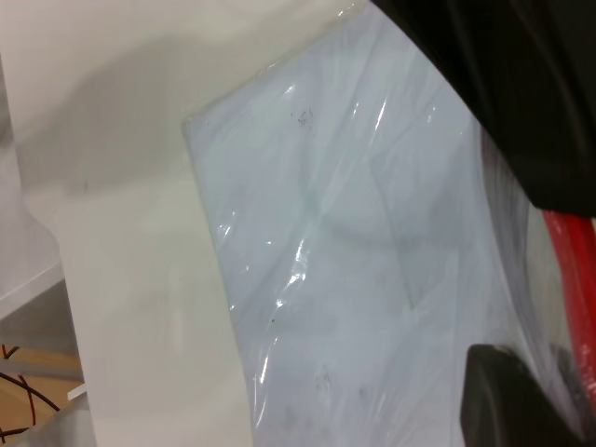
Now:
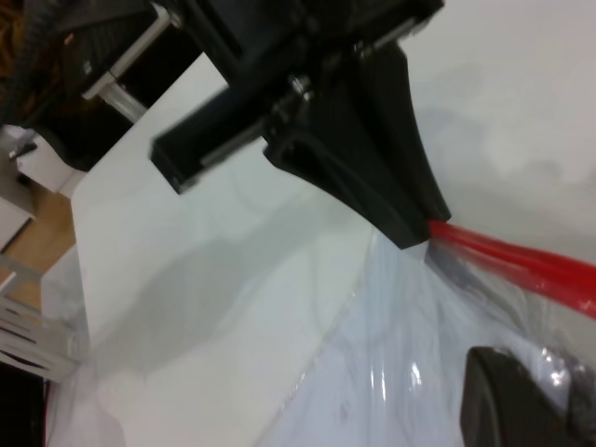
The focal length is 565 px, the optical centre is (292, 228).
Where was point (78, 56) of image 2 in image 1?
out of view
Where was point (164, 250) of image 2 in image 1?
[116, 29]
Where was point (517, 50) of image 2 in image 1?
out of view
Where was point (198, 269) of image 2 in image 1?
[164, 62]
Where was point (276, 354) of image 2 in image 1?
[266, 187]
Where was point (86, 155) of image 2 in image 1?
out of view
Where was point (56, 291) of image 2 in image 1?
out of view
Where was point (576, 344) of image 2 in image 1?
out of view
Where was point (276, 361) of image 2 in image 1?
[265, 197]
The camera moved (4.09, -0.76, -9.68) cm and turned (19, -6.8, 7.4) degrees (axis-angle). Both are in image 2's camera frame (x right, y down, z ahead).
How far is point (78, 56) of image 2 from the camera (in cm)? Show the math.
Match in image 1: out of view, so can't triangulate
Depth ≈ 124.1 cm
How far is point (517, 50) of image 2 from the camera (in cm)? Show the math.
Match in image 1: out of view, so can't triangulate
Depth ≈ 43.1 cm
